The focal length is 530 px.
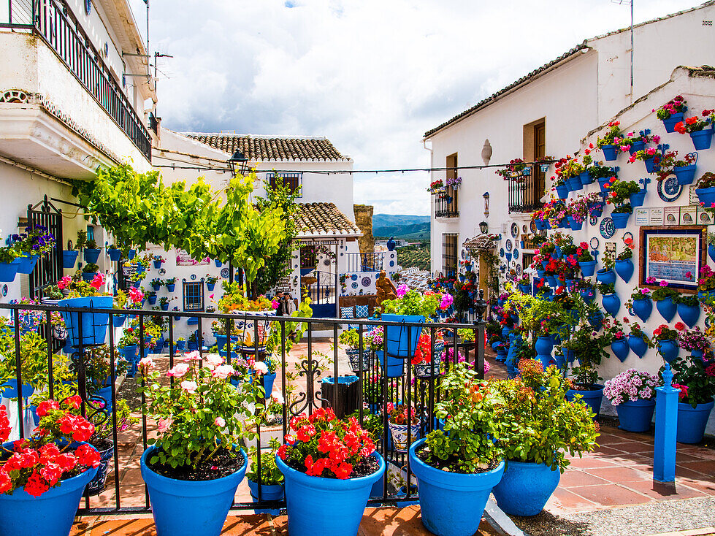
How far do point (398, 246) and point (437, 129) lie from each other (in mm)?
4156

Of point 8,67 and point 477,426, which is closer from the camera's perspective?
point 477,426

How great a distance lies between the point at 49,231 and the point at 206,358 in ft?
15.0

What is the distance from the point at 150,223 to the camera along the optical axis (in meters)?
6.56

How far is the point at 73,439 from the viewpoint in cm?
256

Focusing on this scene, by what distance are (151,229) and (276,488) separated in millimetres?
4227

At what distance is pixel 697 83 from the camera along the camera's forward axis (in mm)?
6224

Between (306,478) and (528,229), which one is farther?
(528,229)

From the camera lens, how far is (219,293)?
1331cm

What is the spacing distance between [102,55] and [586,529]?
357 inches

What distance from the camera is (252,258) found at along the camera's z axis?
7310mm

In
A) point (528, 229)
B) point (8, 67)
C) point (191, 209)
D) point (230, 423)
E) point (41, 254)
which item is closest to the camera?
point (230, 423)

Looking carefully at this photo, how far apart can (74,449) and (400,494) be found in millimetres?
2088

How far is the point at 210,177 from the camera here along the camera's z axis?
13.5m

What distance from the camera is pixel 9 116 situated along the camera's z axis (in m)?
3.91

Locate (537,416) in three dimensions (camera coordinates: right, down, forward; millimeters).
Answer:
(1097, 908, 3254)

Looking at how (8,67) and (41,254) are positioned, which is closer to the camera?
(8,67)

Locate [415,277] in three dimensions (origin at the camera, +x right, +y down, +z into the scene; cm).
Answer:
(236, 37, 2145)

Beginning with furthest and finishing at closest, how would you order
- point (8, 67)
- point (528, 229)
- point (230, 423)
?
point (528, 229) > point (8, 67) > point (230, 423)

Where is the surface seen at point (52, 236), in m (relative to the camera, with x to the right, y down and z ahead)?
(-3.04, -0.31, 5.23)

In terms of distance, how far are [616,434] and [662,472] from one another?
2231 millimetres

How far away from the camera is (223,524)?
2.62 metres

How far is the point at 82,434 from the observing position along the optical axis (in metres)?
2.52
